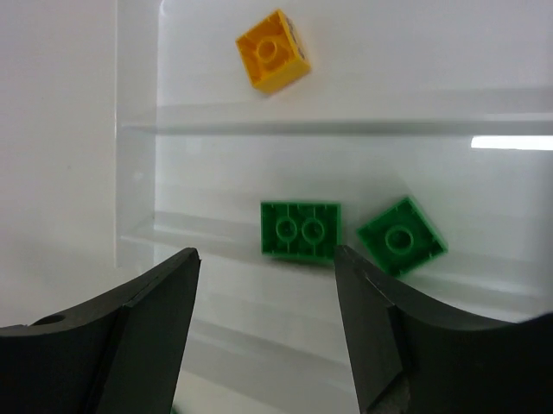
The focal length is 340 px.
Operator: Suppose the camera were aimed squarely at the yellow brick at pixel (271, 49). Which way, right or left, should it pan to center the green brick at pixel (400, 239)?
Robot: right
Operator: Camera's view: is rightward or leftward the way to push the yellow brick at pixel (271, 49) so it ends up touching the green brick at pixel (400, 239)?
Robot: rightward
